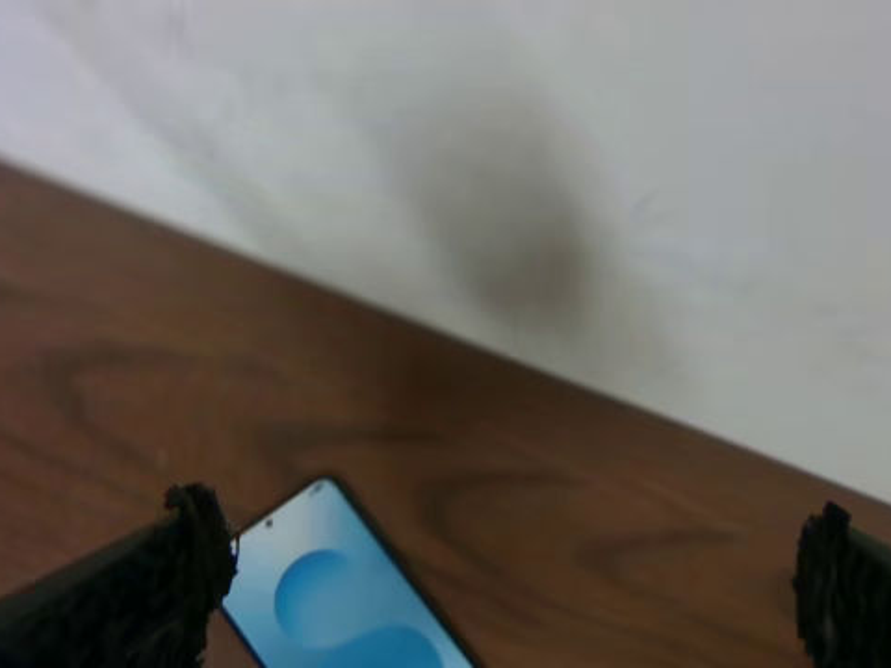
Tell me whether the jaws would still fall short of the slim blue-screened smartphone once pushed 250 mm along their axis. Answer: No.
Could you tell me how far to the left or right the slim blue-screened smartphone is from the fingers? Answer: 89 mm to the left.
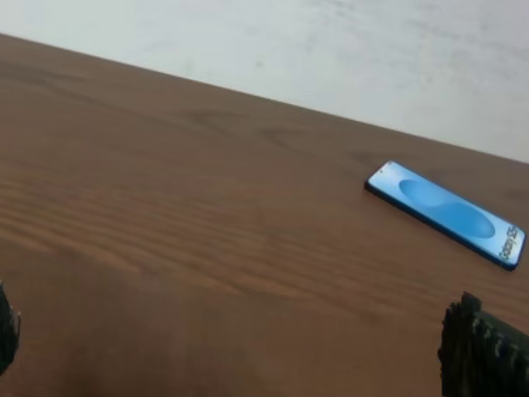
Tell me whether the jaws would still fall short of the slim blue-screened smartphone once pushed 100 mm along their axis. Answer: Yes.
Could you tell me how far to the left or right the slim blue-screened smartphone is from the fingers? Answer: 243 mm to the right.
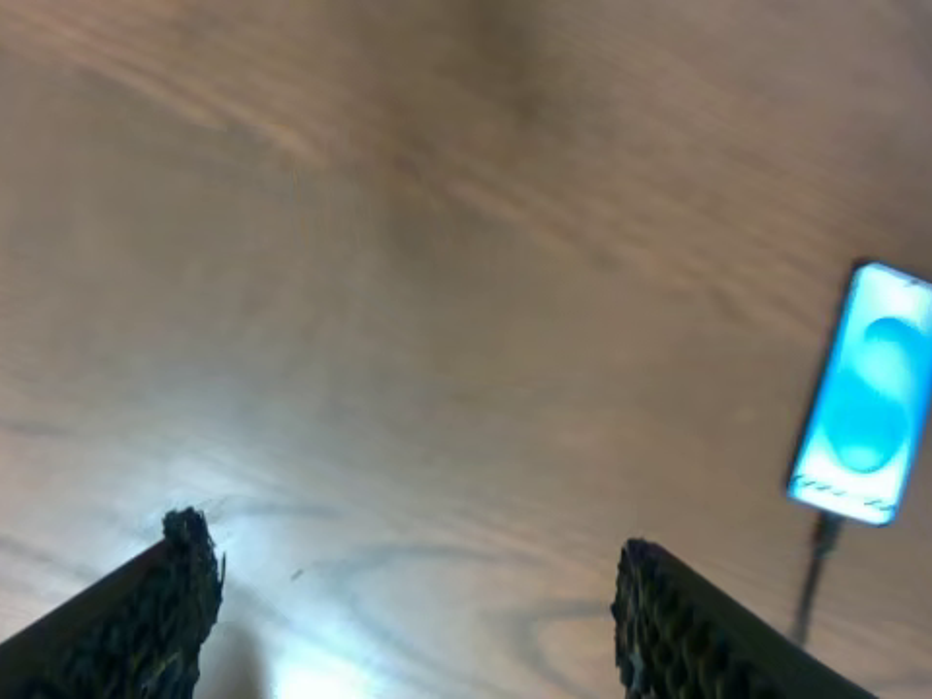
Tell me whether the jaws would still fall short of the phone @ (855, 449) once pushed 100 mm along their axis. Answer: Yes.
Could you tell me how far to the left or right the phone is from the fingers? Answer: 278 mm to the right.
